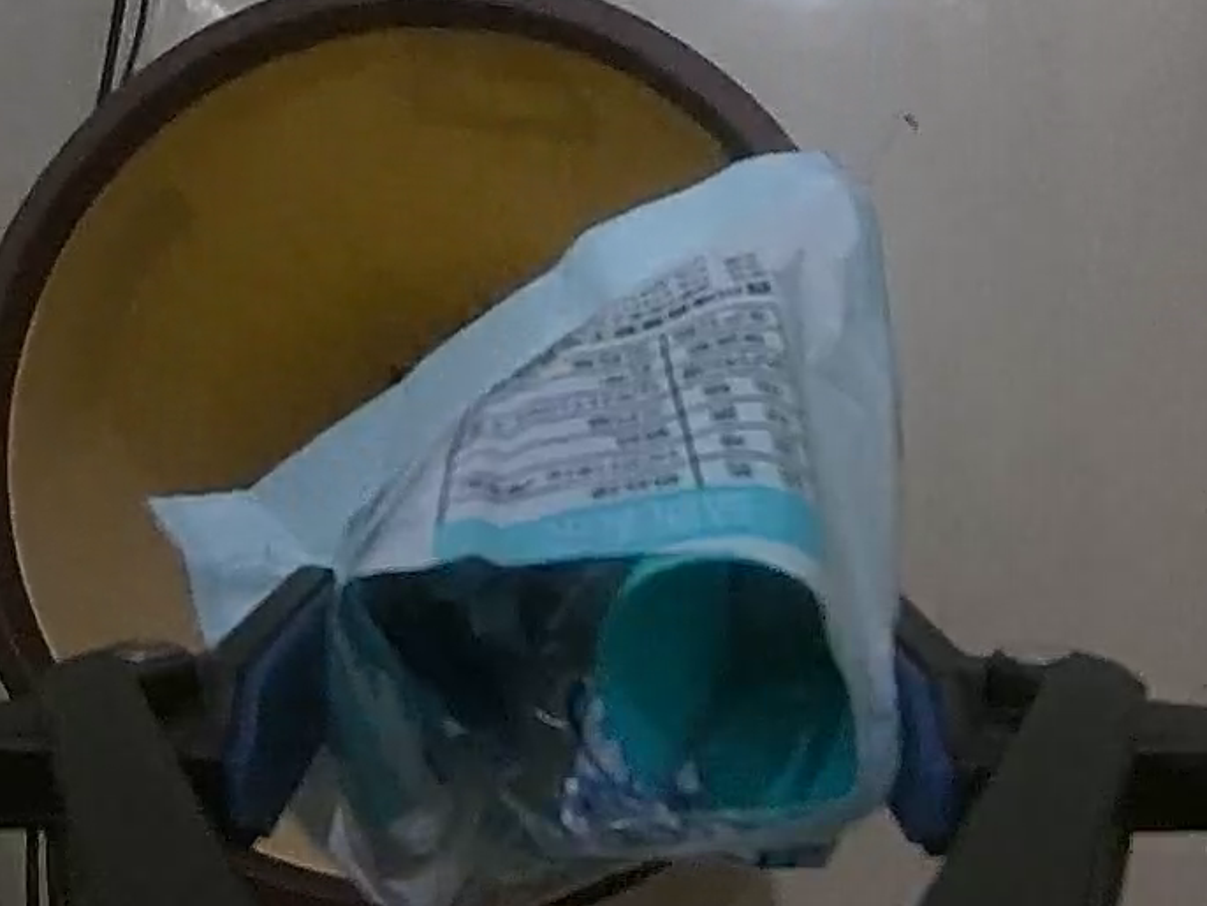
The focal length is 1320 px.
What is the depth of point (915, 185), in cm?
59.4
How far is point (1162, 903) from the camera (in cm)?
48.6
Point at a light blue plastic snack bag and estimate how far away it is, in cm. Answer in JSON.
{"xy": [604, 540], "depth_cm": 10.6}
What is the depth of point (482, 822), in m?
0.117
